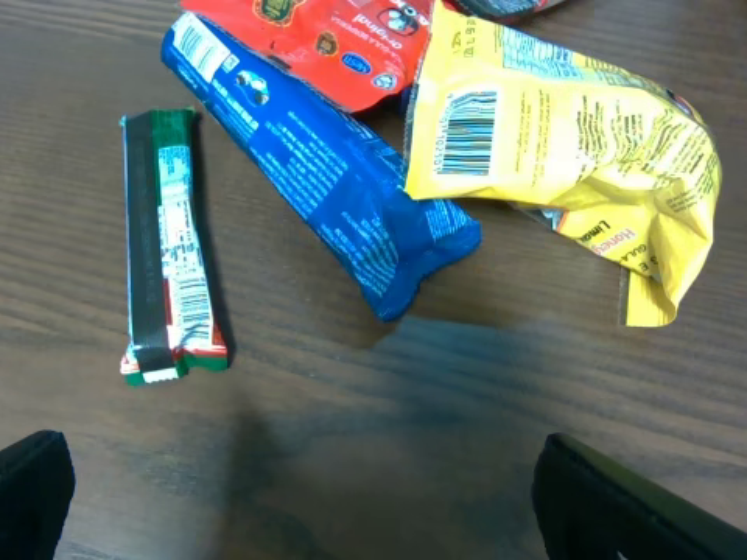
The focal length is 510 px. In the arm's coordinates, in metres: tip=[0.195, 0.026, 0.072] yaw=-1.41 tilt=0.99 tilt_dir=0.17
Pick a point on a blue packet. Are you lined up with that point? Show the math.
Blue packet: at (394, 238)
Where the gripper would land if lowered vertically: (295, 512)
Error right in the image ≈ 0.035 m
Error up in the image ≈ 0.090 m
Image right, in the arm's axes = (cos(yaw), sin(yaw)) = (cos(-1.41), sin(-1.41)) = (0.160, -0.987)
Image up, in the arm's axes = (-sin(yaw), cos(yaw)) = (0.987, 0.160)
Move = error right × image right + error up × image up = 0.035 × (0.160, -0.987) + 0.090 × (0.987, 0.160) = (0.094, -0.020) m
New position = tip + move = (0.195, 0.026) + (0.094, -0.020) = (0.289, 0.006) m
Length of the move = √(0.094² + (-0.020)²) = 0.096 m
Lined up (within 0.02 m)? 0.096 ≥ 0.02, so no
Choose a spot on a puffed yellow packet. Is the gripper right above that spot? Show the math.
Puffed yellow packet: at (550, 133)
Where the gripper would land if lowered vertically: (295, 512)
Error right in the image ≈ 0.088 m
Error up in the image ≈ 0.117 m
Image right, in the arm's axes = (cos(yaw), sin(yaw)) = (cos(-1.41), sin(-1.41)) = (0.160, -0.987)
Image up, in the arm's axes = (-sin(yaw), cos(yaw)) = (0.987, 0.160)
Move = error right × image right + error up × image up = 0.088 × (0.160, -0.987) + 0.117 × (0.987, 0.160) = (0.130, -0.068) m
New position = tip + move = (0.195, 0.026) + (0.130, -0.068) = (0.325, -0.042) m
Length of the move = √(0.130² + (-0.068)²) = 0.147 m
Lined up (within 0.02 m)? 0.147 ≥ 0.02, so no
